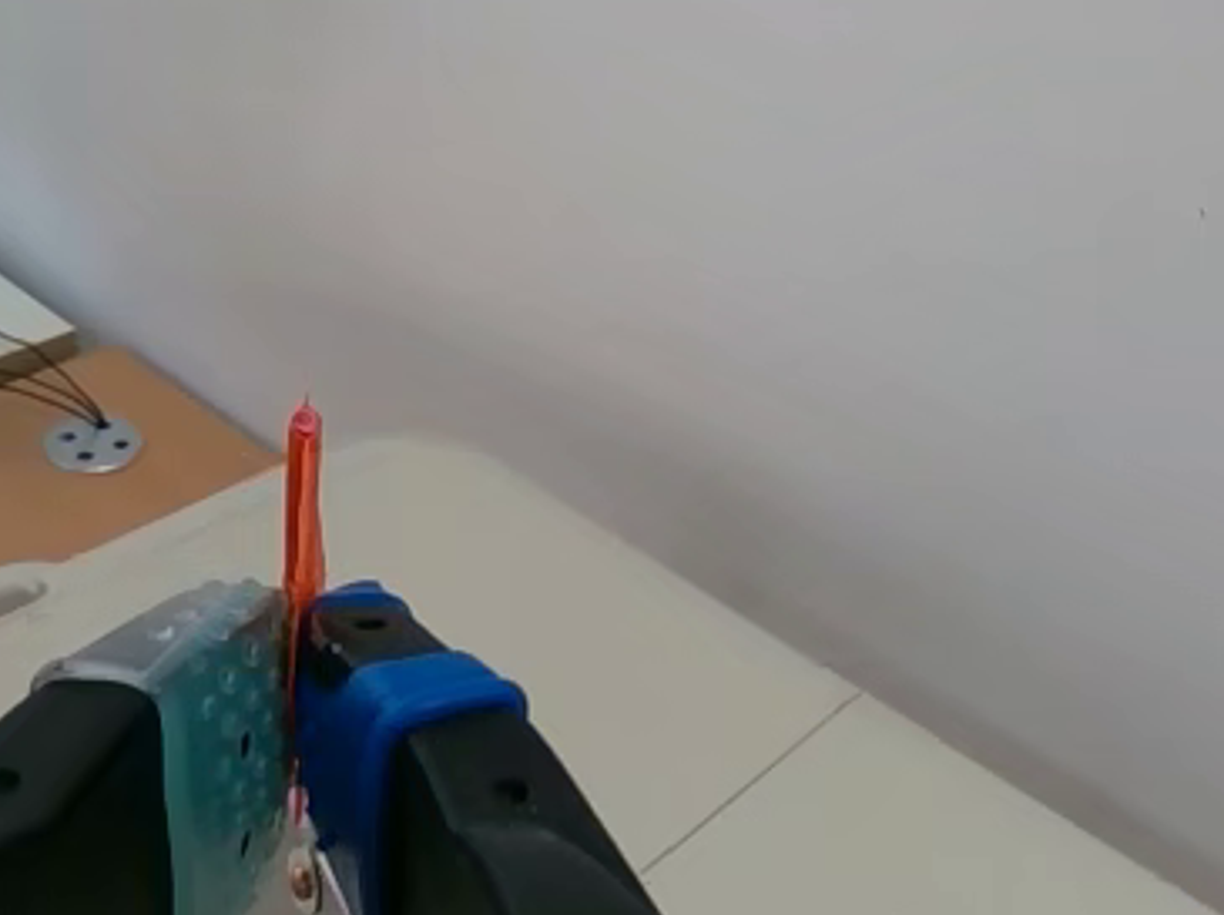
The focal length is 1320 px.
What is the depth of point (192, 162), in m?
0.948
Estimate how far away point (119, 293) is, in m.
1.104
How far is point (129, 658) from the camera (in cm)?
10.6
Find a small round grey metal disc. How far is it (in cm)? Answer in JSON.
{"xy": [78, 447], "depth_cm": 101.8}
